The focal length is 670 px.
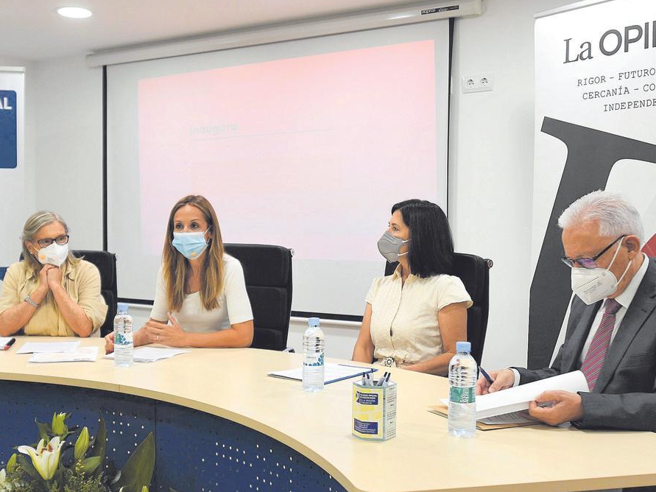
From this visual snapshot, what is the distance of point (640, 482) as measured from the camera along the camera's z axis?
128 centimetres

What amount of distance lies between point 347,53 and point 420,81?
0.54 m

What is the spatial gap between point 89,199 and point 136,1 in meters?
1.97

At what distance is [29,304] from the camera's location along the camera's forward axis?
9.16 feet

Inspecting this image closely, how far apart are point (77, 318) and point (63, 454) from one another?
0.89 meters

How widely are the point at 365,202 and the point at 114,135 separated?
7.31 ft

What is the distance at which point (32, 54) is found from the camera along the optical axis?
5.36 metres

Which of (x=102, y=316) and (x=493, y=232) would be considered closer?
(x=102, y=316)

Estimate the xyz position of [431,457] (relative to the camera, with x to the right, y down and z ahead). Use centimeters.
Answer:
(21, 42, 136)

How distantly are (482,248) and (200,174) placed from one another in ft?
7.00

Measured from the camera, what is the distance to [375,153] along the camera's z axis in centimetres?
424

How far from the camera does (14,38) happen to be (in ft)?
16.0

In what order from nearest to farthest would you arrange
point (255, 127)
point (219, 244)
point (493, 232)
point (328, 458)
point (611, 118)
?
point (328, 458), point (219, 244), point (611, 118), point (493, 232), point (255, 127)

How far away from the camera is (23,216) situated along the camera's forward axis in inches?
181

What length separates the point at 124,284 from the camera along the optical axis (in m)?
5.22

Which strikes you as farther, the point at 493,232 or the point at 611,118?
the point at 493,232

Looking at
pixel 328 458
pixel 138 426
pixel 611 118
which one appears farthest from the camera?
pixel 611 118

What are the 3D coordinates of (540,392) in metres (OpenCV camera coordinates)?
(0.49, 0.34, 1.57)

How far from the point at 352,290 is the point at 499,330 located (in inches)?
37.7

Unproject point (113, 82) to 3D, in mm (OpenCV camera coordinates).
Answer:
(-1690, -1282, 5214)

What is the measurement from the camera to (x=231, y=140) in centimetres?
478

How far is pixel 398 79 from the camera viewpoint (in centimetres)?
414
